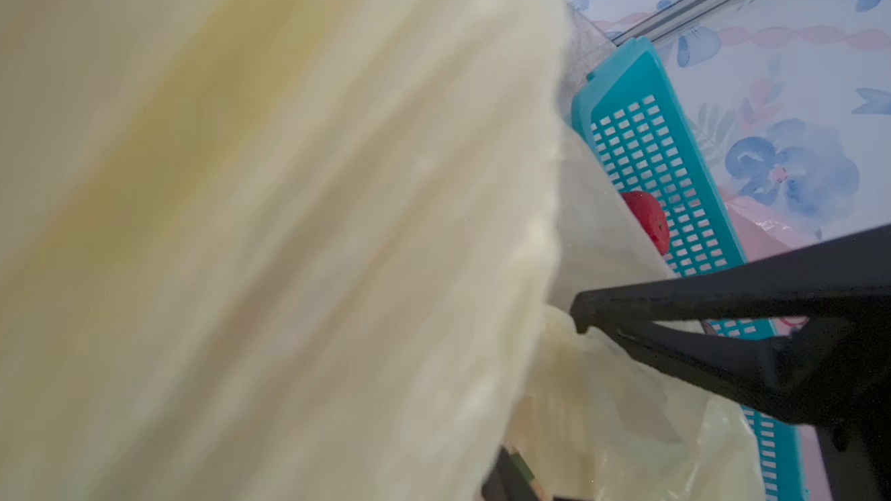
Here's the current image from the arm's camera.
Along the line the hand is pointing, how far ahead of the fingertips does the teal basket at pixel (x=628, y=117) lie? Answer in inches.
14.3
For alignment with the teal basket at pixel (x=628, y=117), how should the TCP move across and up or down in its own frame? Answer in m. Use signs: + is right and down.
(0.220, 0.037)
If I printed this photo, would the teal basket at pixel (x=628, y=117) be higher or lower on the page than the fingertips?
higher
